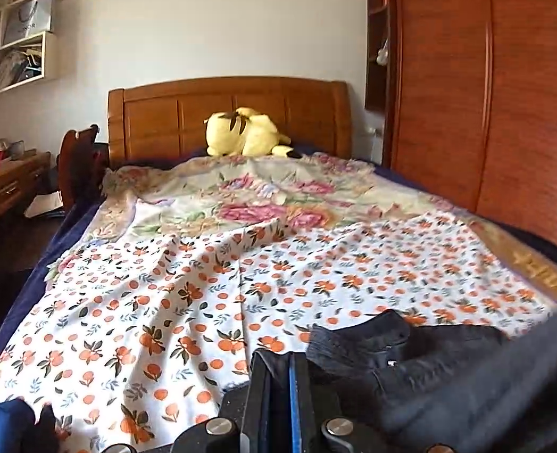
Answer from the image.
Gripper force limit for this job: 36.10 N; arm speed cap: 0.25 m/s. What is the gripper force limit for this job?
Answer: 36.10 N
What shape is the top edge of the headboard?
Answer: The top edge is gently curved.
For this image, is the spot at (390, 148) less than 400 cm away from the camera? Write 1 for yes and 0 for no.
Answer: 1
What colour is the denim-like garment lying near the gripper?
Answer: It is dark grey or black.
I'd like the distance from the camera to the spot at (222, 144). Measure in cm.
Answer: About 159.6 cm.
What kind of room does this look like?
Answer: It looks like a bedroom.
What's the depth to the wooden wardrobe @ (528, 84) (cm)?
Answer: About 81.6 cm.
Q: distance between the orange-flowered sheet @ (182, 297) and the wooden wardrobe @ (528, 84) (cm)?
Answer: About 124.3 cm.
